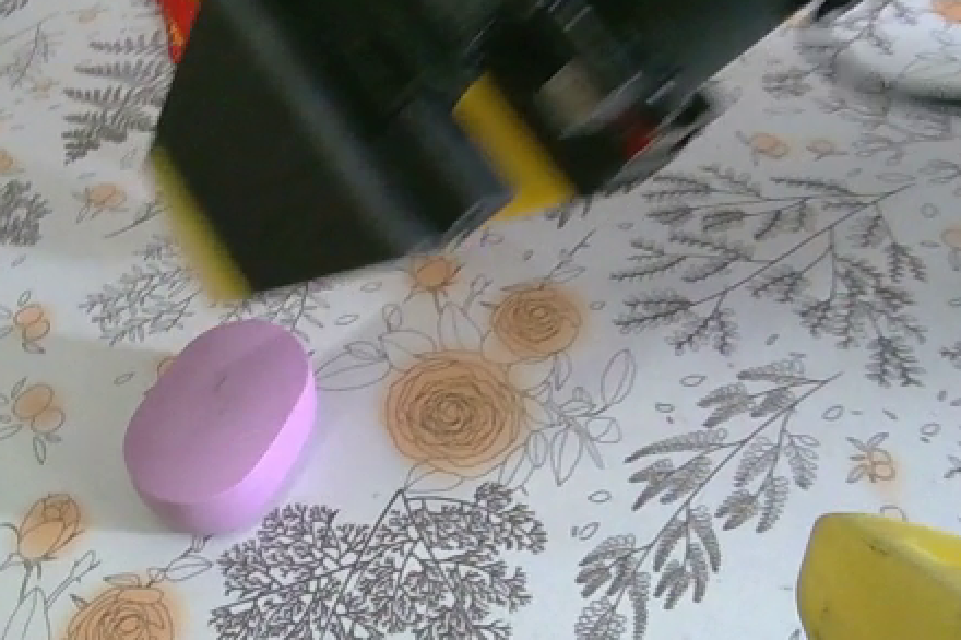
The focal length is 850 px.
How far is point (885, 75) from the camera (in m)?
0.329
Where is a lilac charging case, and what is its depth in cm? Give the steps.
Location: (223, 424)
Opposite edges: (157, 382), (293, 470)
Apparent size = sqrt((293 - 157)^2 + (470 - 382)^2) = 162 px
True size: about 4.4 cm
Depth = focal length * true size / apparent size = 850 * 4.4 / 162 = 23.1 cm
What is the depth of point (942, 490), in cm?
21.4
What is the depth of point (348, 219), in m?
0.137
